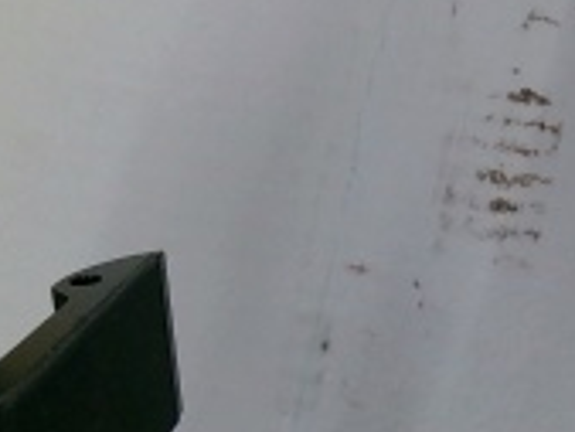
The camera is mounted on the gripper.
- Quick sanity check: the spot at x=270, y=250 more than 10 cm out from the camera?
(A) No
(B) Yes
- B
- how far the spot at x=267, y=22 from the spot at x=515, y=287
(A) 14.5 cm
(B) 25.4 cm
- A
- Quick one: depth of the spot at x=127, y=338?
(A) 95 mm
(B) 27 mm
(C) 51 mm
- A
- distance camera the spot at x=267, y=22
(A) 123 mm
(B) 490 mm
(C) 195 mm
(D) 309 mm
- D
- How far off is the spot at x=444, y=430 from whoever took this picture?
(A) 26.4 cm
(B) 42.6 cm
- A
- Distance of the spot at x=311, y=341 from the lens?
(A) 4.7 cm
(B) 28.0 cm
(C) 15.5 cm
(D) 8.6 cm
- B
